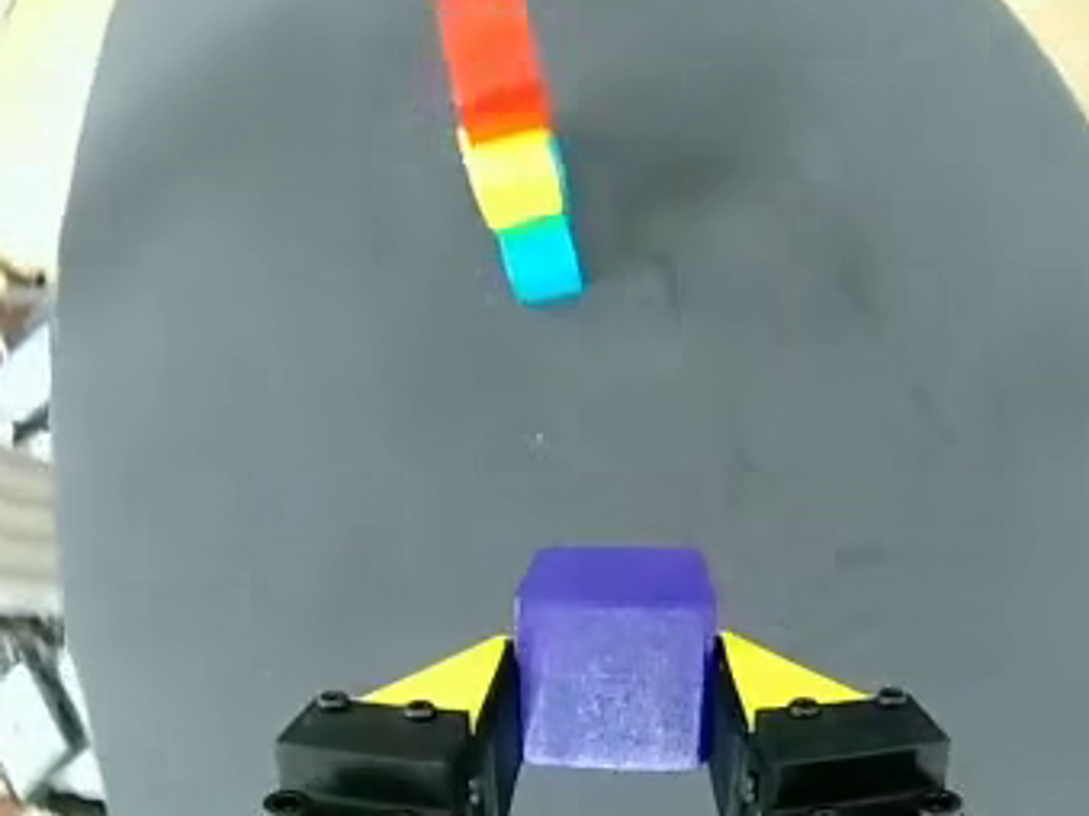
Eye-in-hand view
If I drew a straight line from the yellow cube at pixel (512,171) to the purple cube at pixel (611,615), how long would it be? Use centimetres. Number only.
18.6

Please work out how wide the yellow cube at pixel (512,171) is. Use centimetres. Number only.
3.2

